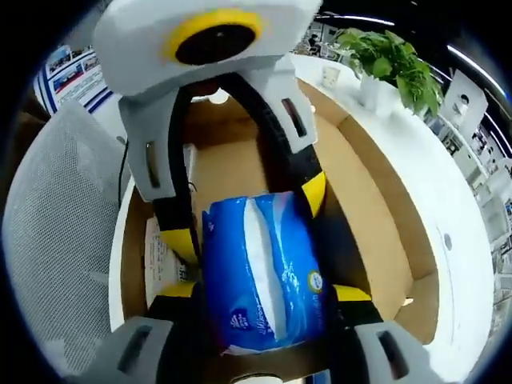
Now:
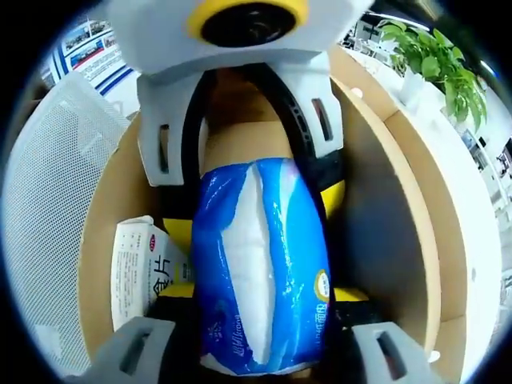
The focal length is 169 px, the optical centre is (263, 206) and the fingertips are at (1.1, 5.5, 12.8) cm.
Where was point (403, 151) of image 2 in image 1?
[356, 151]
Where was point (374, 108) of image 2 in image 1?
[327, 118]
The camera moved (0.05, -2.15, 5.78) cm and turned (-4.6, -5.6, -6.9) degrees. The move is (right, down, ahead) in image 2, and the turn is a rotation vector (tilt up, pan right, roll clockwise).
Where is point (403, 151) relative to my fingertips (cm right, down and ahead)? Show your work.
In image 1: (356, 151)
Lens distortion: too large to triangulate
Estimated depth ≈ 16.1 cm
Right of the camera ≈ 19.0 cm
Down from the camera ≈ -7.5 cm
Offset = (right, down, depth) - fingertips = (19.0, -7.5, 16.1) - (1.1, 5.5, 12.8) = (17.9, -13.0, 3.3) cm
Is that point where the fingertips would close? no
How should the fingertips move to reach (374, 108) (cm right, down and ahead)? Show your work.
In image 1: (327, 118)
Lens distortion: too large to triangulate
Estimated depth ≈ 16.7 cm
Right of the camera ≈ 15.3 cm
Down from the camera ≈ -13.6 cm
Offset = (right, down, depth) - fingertips = (15.3, -13.6, 16.7) - (1.1, 5.5, 12.8) = (14.2, -19.1, 3.9) cm
Is that point where the fingertips would close? no
